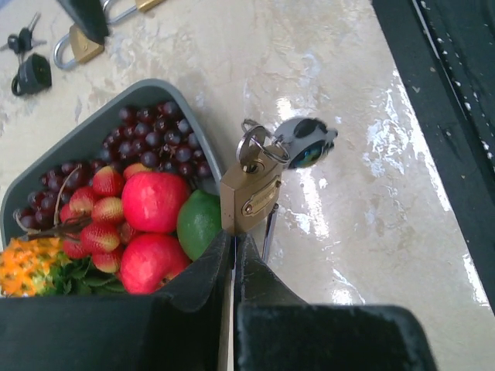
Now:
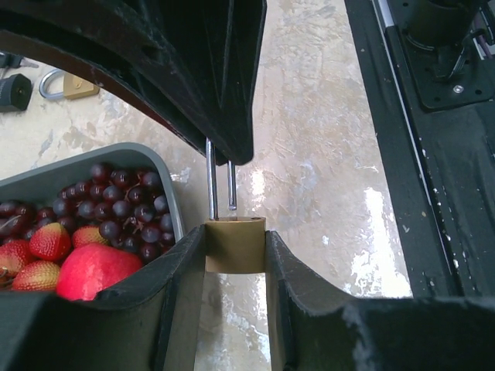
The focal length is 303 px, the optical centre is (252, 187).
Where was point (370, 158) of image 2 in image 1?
[369, 28]
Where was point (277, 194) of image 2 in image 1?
[285, 91]
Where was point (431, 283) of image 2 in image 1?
[448, 133]
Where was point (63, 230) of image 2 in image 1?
[114, 171]
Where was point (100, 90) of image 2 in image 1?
[105, 46]
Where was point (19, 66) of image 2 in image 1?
[31, 46]
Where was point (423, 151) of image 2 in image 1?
[422, 2]
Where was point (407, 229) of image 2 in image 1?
[417, 90]
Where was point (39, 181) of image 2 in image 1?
[82, 137]
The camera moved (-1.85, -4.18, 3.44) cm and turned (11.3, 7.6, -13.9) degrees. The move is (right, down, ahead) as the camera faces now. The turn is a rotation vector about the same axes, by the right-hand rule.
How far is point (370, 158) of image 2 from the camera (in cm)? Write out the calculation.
Same point in image 1: (369, 28)
Lens distortion: small
Without the rotation = (369, 28) rotated by (-11.3, -7.6, 13.9) degrees = (343, 126)
Parallax in y = 126 - 158 = -32 px
Pixels from centre = 126 - 187 = -61 px
Depth = (focal length × move down - pixels from centre × move ahead) / parallax = (303 × (-4.18) - (-61) × 3.44) / (-32) = (-1266.54 - (-209.84)) / (-32) = -1056.7 / (-32) = 33.0 cm
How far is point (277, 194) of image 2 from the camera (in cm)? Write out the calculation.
Same point in image 1: (285, 91)
Lens distortion: small
Without the rotation = (285, 91) rotated by (-11.3, -7.6, 13.9) degrees = (258, 159)
Parallax in y = 159 - 194 = -35 px
Pixels from centre = 159 - 187 = -28 px
Depth = (focal length × move down - pixels from centre × move ahead) / parallax = (303 × (-4.18) - (-28) × 3.44) / (-35) = (-1266.54 - (-96.32)) / (-35) = -1170.22 / (-35) = 33.4 cm
